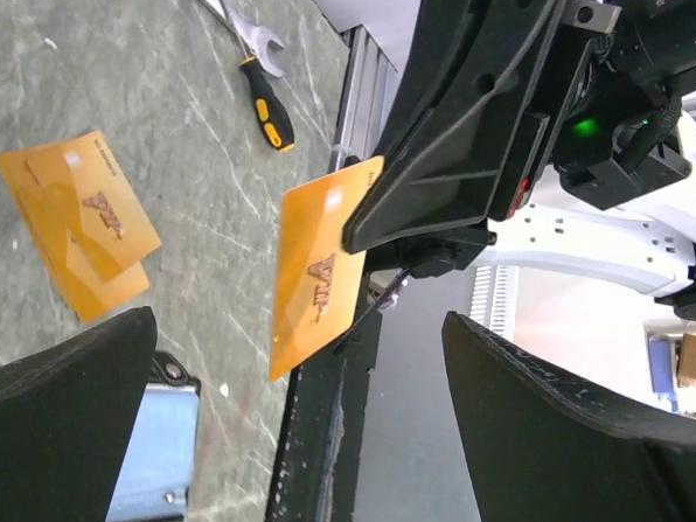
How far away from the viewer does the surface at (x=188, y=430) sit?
I'd say 13.5 inches.
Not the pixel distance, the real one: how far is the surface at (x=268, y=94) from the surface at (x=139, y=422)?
~11.3 inches
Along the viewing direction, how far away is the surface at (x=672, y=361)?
Looks like 88.1 inches.
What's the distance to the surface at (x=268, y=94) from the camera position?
Approximately 17.4 inches.
